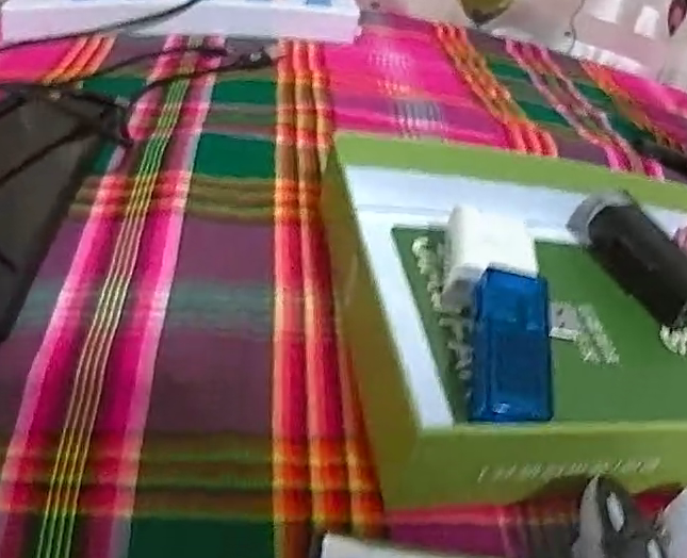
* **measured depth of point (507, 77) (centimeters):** 46.8
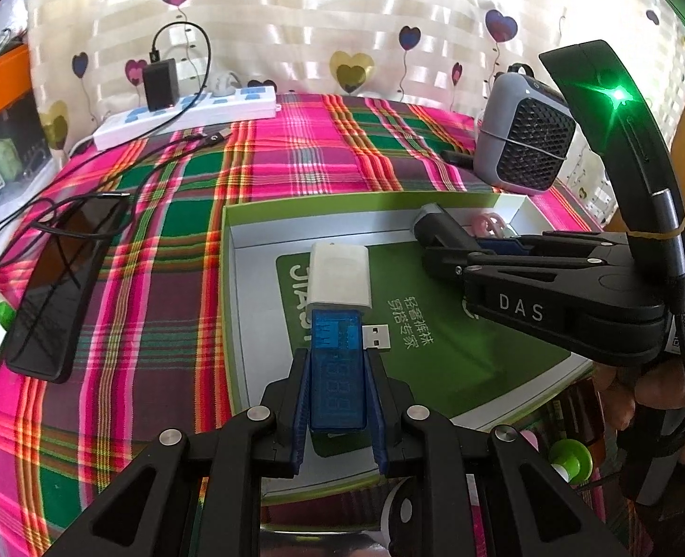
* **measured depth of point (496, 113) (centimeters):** 21.7
